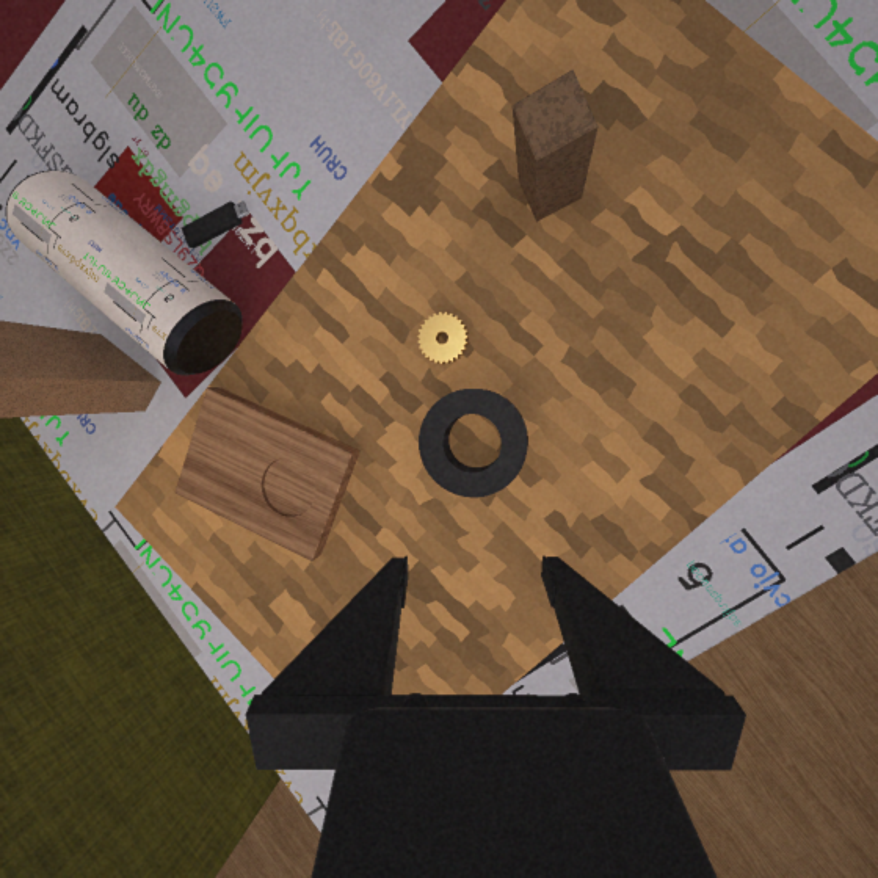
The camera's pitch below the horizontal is 77 deg.
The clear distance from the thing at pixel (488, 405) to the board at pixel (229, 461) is 42 millimetres.
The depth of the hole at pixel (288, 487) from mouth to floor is 3 millimetres.
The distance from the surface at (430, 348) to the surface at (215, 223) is 156 millimetres.
